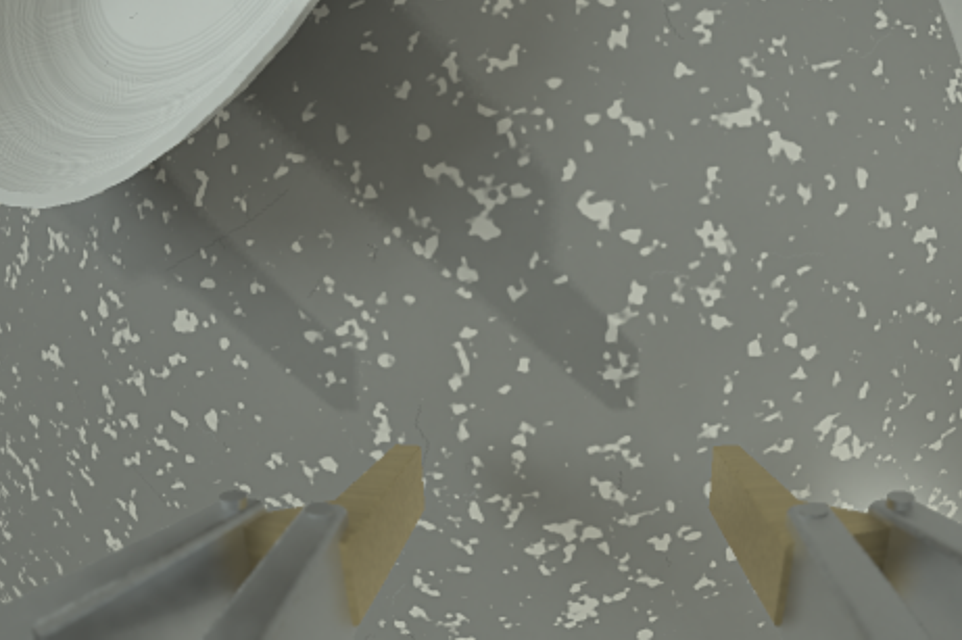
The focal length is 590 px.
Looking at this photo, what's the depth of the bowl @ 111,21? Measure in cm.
I'd say 12cm.

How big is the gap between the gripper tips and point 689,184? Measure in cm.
7cm away.

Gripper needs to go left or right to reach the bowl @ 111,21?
Left, I think.

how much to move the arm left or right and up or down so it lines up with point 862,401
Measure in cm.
8cm to the right and 1cm up, then it's aligned.

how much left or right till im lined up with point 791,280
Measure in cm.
5cm to the right, roughly.

